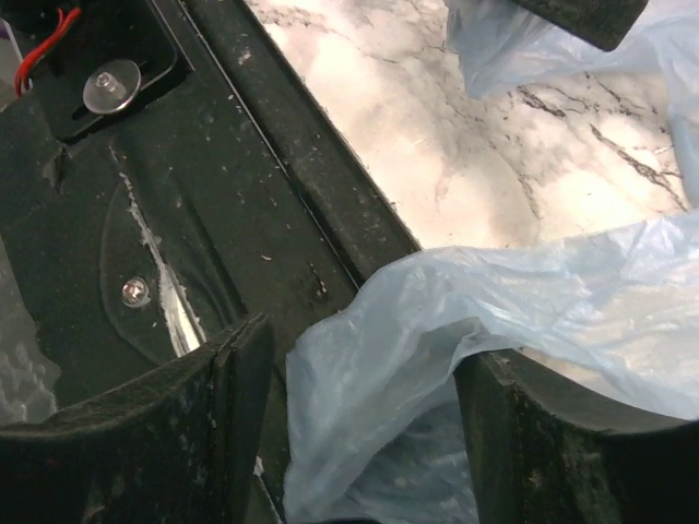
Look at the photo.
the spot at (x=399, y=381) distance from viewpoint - 13.0 cm
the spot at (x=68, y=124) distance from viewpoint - 23.0 cm
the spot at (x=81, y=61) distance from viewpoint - 24.1 cm
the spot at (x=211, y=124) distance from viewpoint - 21.3 cm
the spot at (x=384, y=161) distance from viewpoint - 18.5 cm
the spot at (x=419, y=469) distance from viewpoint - 13.8 cm
